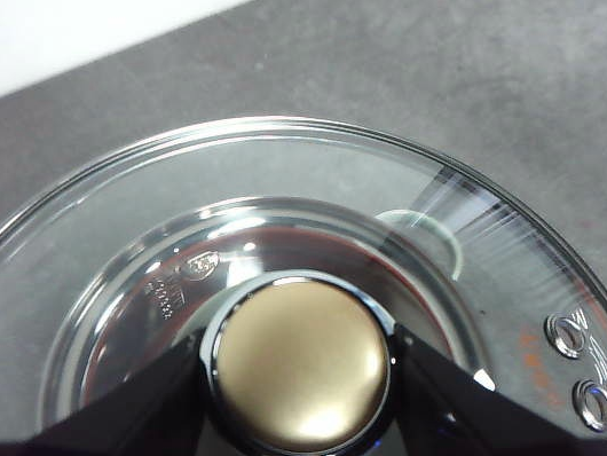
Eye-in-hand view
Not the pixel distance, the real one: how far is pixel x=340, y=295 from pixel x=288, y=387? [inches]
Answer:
1.0
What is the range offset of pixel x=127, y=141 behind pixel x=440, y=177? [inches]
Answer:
13.7
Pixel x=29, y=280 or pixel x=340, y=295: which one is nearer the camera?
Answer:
pixel x=340, y=295
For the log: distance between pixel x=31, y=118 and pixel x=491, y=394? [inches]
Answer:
24.6
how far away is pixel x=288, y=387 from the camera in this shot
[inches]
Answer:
4.3
